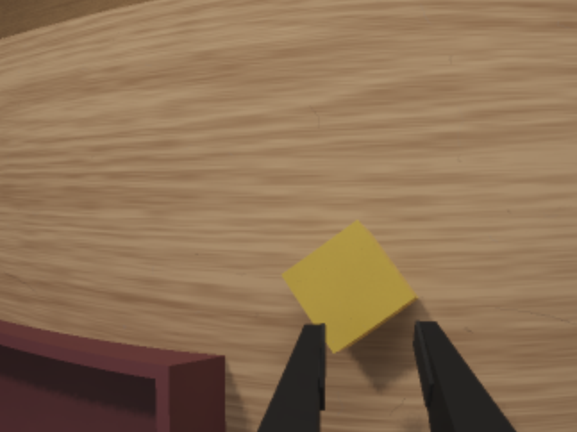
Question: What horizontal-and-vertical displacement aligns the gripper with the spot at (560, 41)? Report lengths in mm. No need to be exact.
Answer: Right: 101mm, up: 73mm

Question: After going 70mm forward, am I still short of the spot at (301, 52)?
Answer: Yes

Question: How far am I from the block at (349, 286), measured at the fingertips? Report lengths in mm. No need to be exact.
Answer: 36mm

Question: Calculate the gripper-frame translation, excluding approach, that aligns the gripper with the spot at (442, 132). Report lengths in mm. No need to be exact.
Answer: Right: 39mm, up: 30mm

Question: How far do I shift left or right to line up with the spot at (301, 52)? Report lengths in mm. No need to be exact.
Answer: Left: 27mm

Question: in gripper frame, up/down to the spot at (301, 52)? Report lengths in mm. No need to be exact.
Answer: Up: 60mm

